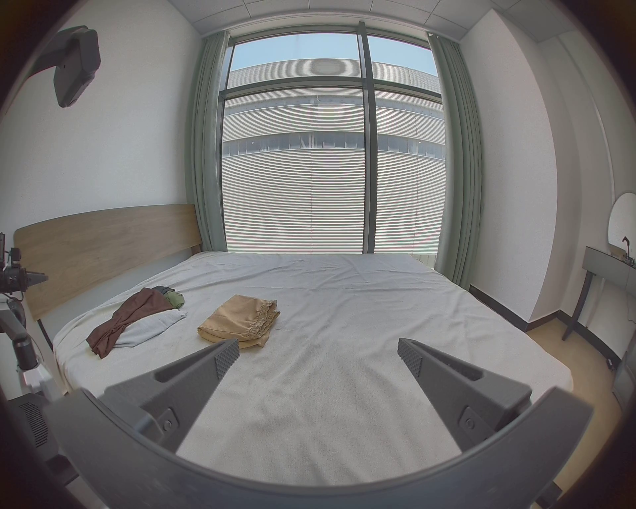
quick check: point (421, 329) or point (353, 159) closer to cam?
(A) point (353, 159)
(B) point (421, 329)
B
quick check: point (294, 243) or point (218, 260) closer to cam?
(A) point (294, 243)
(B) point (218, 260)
B
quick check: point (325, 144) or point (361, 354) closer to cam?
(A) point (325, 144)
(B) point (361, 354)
B
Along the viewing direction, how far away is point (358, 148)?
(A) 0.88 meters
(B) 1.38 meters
B
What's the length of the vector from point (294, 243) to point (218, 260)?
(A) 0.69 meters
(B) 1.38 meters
A
